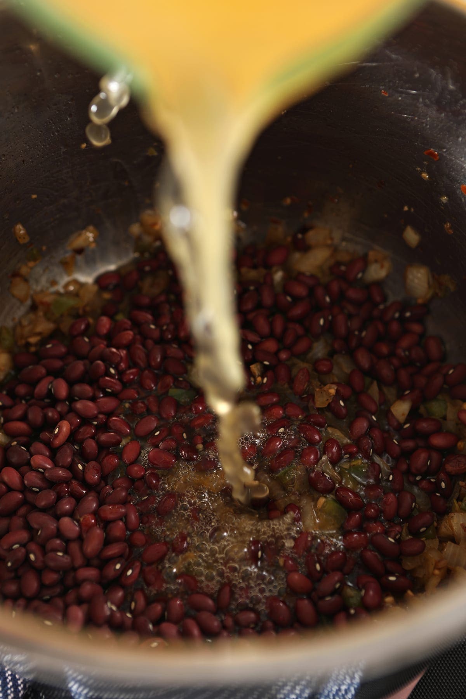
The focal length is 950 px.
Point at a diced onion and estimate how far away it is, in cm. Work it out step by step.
Pixel: (311, 258)
Edges: (292, 266), (332, 249)
Apparent size = √((332 - 292)² + (266 - 249)²) = 43 px
Physical size ≈ 1.9 cm
Depth = focal length · physical size / apparent size = 950 · 1.9 / 43 = 42.0 cm
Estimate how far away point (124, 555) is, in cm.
33.7
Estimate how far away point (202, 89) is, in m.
0.271
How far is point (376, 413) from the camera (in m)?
0.375
